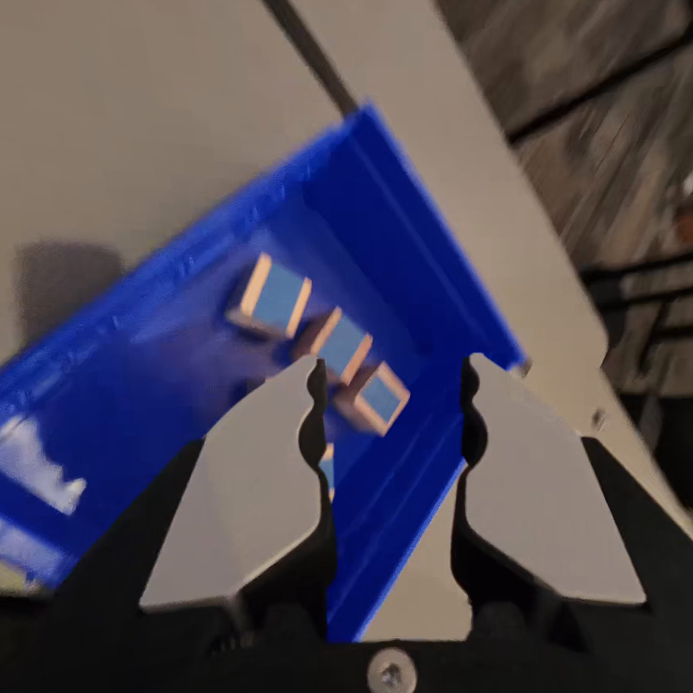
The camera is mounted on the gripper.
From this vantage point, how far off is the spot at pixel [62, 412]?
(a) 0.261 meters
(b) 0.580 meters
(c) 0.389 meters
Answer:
(a) 0.261 meters
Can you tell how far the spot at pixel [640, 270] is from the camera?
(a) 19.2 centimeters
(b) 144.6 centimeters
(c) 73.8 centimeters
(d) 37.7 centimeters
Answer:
(c) 73.8 centimeters
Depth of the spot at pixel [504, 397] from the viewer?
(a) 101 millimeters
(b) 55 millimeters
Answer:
(a) 101 millimeters
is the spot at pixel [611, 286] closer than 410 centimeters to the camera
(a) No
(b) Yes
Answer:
(b) Yes
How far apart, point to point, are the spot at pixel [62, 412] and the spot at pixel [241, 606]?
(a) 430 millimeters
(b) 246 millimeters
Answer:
(b) 246 millimeters
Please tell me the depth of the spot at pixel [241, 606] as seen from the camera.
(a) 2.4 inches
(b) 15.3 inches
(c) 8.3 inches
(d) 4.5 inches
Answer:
(a) 2.4 inches
